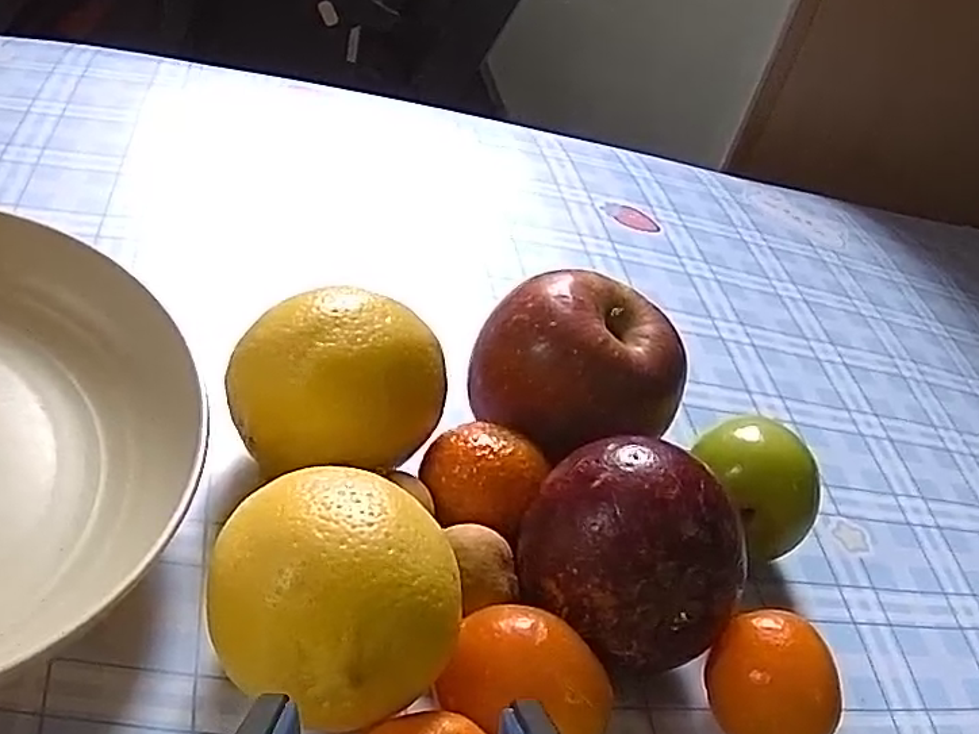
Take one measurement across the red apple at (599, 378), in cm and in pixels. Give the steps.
Real size ≈ 6.1 cm
Edge pixels: (490, 315), (670, 419)
Size in the image = √((670 - 490)² + (419 - 315)²) = 208 px
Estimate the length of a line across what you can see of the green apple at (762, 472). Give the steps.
Real size ≈ 4.3 cm
Edge pixels: (732, 416), (799, 542)
Size in the image = √((799 - 732)² + (542 - 416)²) = 143 px
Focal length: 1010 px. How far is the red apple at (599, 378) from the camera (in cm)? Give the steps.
Depth = focal length · real size / size in the image = 1010 · 6.1 / 208 = 29.6 cm
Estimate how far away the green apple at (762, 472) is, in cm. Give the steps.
Depth = focal length · real size / size in the image = 1010 · 4.3 / 143 = 30.4 cm
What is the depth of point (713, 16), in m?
1.168
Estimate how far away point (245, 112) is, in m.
0.456
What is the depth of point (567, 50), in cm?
125.8
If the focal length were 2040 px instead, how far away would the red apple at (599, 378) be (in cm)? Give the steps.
Depth = focal length · real size / size in the image = 2040 · 6.1 / 208 = 59.8 cm
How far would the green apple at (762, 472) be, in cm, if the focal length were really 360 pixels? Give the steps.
Depth = focal length · real size / size in the image = 360 · 4.3 / 143 = 10.8 cm
